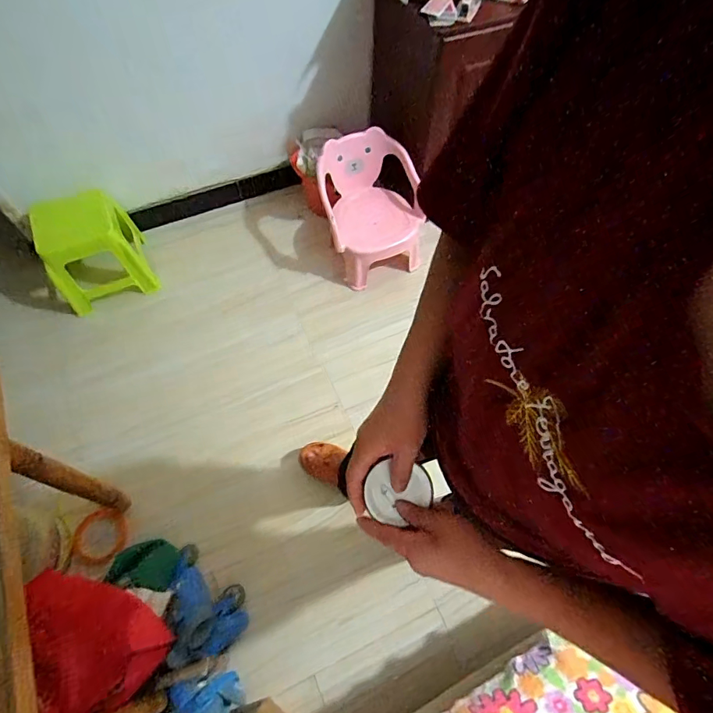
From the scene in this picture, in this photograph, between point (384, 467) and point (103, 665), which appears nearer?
point (384, 467)

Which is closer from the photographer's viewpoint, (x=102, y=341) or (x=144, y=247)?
(x=102, y=341)

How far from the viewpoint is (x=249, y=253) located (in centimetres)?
171.8

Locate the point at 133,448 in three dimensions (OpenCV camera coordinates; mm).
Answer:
(-662, 272, 1312)

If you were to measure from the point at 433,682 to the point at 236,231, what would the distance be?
162.7cm

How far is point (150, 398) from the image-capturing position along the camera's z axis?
4.649ft

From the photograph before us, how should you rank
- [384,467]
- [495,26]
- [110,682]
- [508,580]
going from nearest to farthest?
[508,580]
[384,467]
[110,682]
[495,26]

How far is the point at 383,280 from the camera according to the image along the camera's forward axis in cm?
162.3

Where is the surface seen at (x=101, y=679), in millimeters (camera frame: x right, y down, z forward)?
(-523, 664, 909)

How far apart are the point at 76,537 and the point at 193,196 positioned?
4.224 ft

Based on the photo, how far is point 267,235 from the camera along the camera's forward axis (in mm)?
1757

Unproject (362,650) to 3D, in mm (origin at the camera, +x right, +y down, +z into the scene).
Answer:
(15, 762, 1148)

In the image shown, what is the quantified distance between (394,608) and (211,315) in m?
1.111

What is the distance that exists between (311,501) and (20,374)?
0.991 meters

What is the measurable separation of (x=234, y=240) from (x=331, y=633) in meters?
1.385

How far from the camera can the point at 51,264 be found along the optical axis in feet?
4.806

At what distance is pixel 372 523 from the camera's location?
44.5 cm

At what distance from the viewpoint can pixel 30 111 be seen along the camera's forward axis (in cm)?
126.8

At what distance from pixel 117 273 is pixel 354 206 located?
0.883 meters

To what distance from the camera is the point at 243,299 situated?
163.3 centimetres

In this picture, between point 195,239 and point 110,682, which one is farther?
point 195,239

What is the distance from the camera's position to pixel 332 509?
130.3 cm

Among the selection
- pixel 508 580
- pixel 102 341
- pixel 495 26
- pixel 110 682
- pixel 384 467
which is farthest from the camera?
pixel 102 341
